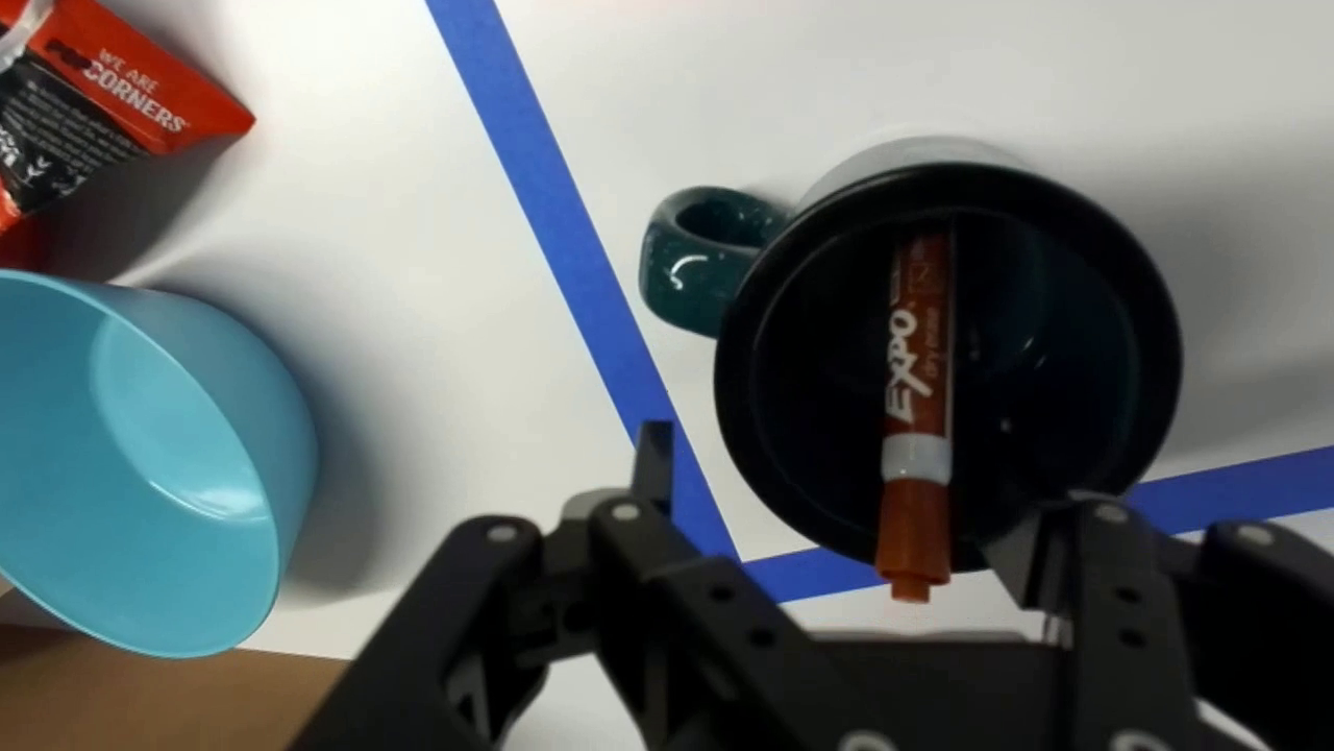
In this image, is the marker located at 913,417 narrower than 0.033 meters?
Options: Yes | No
Yes
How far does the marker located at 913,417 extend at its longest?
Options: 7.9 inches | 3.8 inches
3.8 inches
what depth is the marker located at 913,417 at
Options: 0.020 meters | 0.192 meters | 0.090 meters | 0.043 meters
0.192 meters
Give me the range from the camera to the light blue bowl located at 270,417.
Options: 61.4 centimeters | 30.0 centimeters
30.0 centimeters
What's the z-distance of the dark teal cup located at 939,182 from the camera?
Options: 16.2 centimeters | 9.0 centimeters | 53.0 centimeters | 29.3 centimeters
16.2 centimeters
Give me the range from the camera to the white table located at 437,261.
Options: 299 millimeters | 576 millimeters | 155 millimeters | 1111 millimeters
299 millimeters
